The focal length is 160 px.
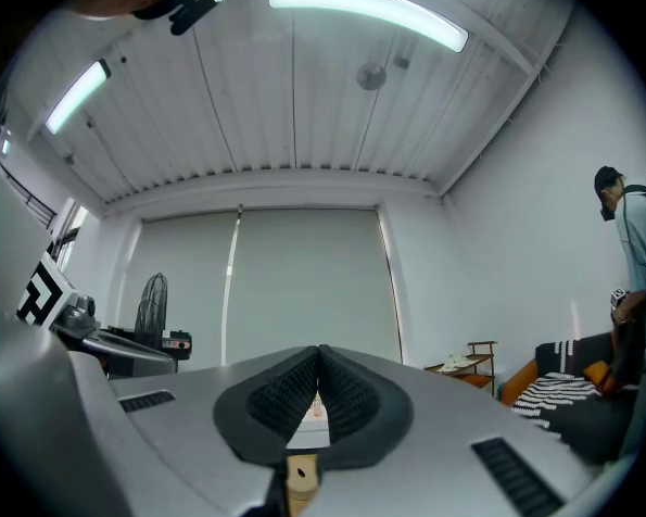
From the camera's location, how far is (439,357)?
139.9 cm

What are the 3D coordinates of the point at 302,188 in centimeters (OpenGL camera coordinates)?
(-26.2, 90.9, -203.2)

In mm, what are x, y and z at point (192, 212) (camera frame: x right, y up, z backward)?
(-1884, 686, -1964)

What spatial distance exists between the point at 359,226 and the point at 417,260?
0.846 meters

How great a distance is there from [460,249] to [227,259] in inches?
123.48

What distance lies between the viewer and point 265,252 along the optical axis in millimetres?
1865

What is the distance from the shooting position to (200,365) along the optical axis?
1295 mm

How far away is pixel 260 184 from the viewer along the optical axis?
190.0cm

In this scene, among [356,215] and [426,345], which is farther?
[356,215]

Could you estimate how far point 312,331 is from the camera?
5.251 feet

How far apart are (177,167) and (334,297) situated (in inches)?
105.23

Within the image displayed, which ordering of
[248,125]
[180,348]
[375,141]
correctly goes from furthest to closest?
[375,141], [248,125], [180,348]

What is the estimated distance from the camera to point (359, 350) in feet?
5.188

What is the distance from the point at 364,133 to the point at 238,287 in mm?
2256

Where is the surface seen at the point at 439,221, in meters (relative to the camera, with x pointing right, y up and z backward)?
(1.717, 0.560, -2.138)

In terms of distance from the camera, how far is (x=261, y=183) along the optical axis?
1893 mm

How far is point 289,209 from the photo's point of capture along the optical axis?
7.030 ft

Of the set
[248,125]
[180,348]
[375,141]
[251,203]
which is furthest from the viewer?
[251,203]

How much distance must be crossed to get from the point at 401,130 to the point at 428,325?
2221 millimetres

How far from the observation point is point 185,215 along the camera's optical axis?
6.410 feet

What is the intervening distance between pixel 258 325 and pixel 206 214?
1702 mm

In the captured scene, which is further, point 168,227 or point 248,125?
point 168,227

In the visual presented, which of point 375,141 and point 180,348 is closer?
point 180,348
